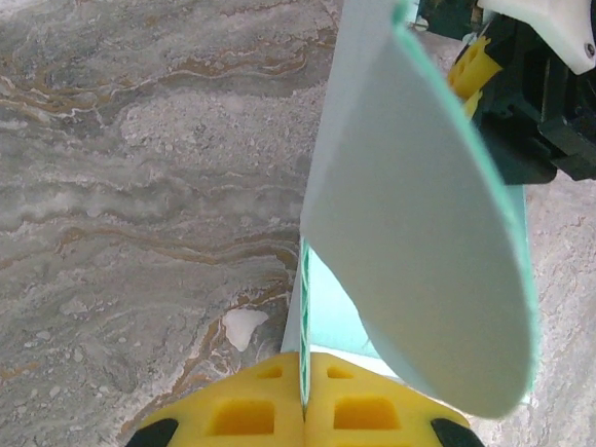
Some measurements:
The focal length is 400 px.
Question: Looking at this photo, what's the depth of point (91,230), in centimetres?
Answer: Approximately 19.2 cm.

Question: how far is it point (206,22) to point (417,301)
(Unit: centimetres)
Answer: I get 24.7 cm.

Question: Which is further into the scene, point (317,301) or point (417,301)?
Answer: Point (317,301) is deeper.

